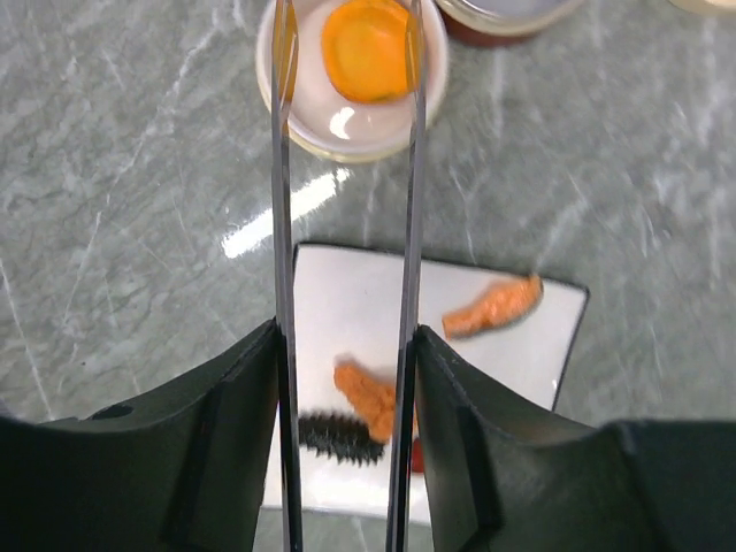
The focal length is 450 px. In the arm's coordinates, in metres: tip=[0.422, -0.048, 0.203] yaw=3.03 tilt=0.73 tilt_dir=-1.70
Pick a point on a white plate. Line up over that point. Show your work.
White plate: pixel (346, 288)
Going straight down, the gripper lands at: (357, 266)
Offset right in the picture ≈ -0.007 m
Offset up in the picture ≈ -0.017 m
Picture right, in the arm's axes = (cos(yaw), sin(yaw)) = (cos(3.03), sin(3.03)) = (-0.994, 0.111)
Picture up, in the arm's axes = (-sin(yaw), cos(yaw)) = (-0.111, -0.994)
Move = offset right · picture right + offset up · picture up = -0.007 · (-0.994, 0.111) + (-0.017) · (-0.111, -0.994) = (0.009, 0.016) m
New position = tip + move = (0.422, -0.048) + (0.009, 0.016) = (0.431, -0.032) m
Length of the move = √(0.009² + 0.016²) = 0.018 m
Lined up to begin with (within 0.02 m)? 0.018 < 0.02, so yes
